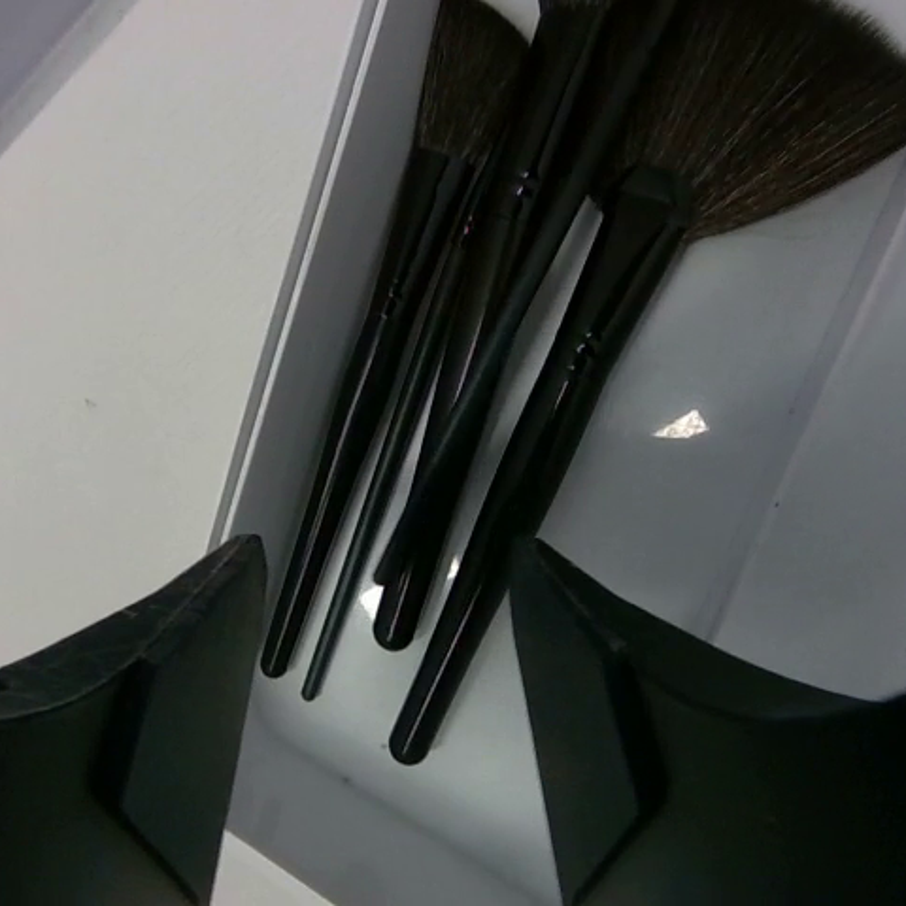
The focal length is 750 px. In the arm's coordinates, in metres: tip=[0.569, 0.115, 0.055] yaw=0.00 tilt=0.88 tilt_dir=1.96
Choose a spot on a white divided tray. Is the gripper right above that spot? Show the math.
White divided tray: pixel (778, 486)
Spot straight below the gripper: (443, 529)
Offset right in the image ≈ 0.072 m
Offset up in the image ≈ 0.012 m
Image right, in the arm's axes = (cos(yaw), sin(yaw)) = (cos(0.00), sin(0.00)) = (1.000, 0.000)
Image up, in the arm's axes = (-sin(yaw), cos(yaw)) = (0.000, 1.000)
Move = offset right · image right + offset up · image up = 0.072 · (1.000, 0.000) + 0.012 · (0.000, 1.000) = (0.072, 0.012) m
Target = tip + move = (0.569, 0.115) + (0.072, 0.012) = (0.641, 0.127) m
Length of the move = √(0.072² + 0.012²) = 0.073 m
Lined up (within 0.02 m)? 0.073 ≥ 0.02, so no
